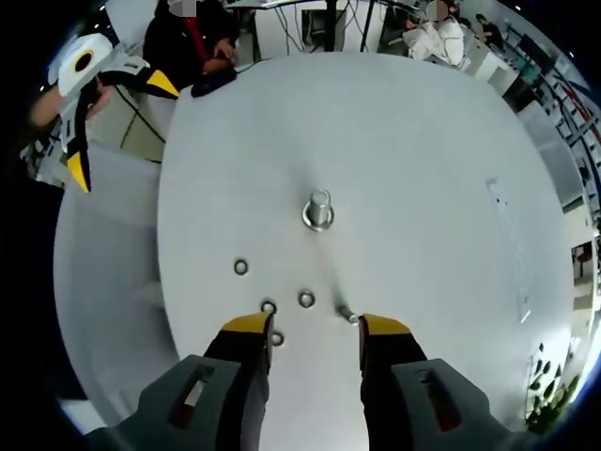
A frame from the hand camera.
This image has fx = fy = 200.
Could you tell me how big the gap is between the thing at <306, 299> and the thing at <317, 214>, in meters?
0.067

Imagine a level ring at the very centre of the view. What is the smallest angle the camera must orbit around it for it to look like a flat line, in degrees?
73

